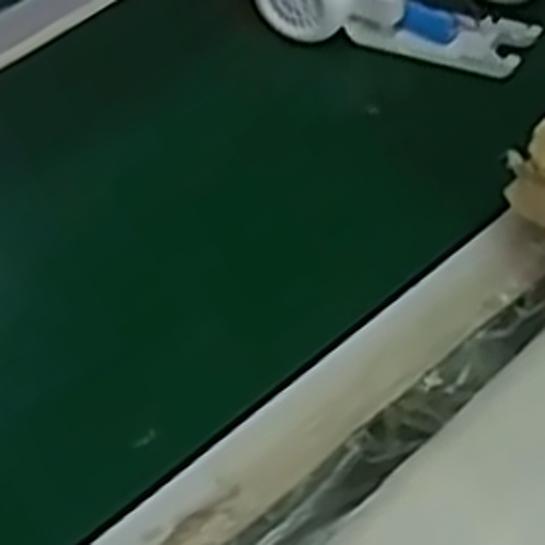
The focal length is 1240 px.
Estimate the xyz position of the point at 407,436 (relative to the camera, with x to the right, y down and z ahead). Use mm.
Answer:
(55, 67, 503)

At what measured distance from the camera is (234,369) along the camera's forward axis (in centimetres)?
79.2

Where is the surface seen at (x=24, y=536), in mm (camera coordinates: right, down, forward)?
(-167, 177, 829)

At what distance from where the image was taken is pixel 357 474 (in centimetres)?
49.5

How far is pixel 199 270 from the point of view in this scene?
79.9 cm

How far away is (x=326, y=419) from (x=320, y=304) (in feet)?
0.813

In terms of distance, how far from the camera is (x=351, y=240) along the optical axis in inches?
29.43

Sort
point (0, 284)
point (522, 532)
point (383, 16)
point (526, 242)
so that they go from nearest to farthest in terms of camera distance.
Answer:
point (522, 532), point (526, 242), point (383, 16), point (0, 284)

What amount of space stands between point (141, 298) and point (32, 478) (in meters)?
0.144

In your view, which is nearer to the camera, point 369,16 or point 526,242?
point 526,242

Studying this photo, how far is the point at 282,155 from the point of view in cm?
76.3

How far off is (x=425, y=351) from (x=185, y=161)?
0.301 m

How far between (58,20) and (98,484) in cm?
30.3

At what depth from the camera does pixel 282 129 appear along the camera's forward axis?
76.0 cm

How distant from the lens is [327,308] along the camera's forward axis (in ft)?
2.501

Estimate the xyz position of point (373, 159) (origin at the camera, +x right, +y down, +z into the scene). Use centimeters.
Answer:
(5.9, -6.6, 72.7)

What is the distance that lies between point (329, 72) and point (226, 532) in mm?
313

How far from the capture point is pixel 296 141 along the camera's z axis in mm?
757

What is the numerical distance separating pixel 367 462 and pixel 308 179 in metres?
0.292

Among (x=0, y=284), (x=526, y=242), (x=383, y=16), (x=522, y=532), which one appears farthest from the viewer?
(x=0, y=284)

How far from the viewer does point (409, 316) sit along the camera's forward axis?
0.556m

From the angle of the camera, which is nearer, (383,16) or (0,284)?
(383,16)

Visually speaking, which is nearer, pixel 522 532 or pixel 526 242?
pixel 522 532
